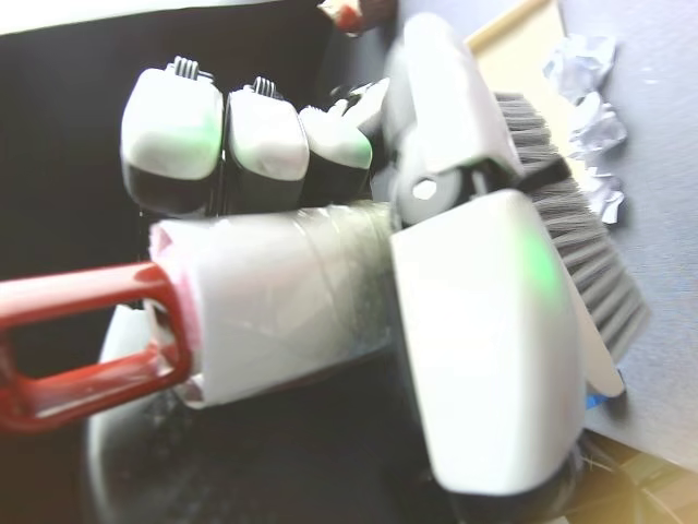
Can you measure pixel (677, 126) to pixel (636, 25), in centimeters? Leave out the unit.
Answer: 6.8
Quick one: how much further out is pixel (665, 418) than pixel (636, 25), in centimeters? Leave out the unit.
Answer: 5.4
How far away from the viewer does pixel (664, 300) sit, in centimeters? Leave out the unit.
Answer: 23.5
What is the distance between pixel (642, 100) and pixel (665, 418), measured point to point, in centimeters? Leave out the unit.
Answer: 23.5
